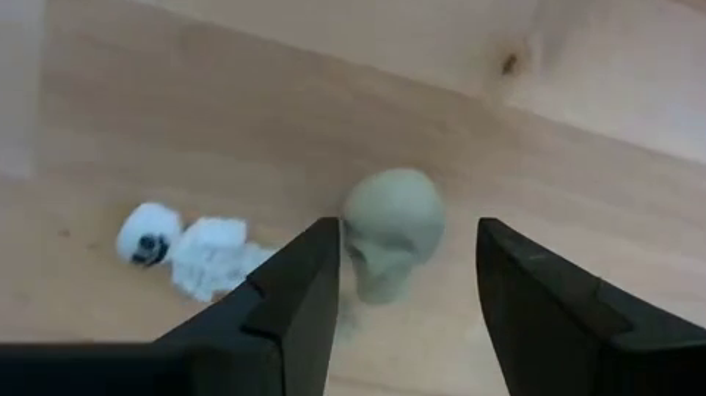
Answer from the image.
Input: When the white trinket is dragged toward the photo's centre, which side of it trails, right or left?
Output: left
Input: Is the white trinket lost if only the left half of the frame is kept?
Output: no
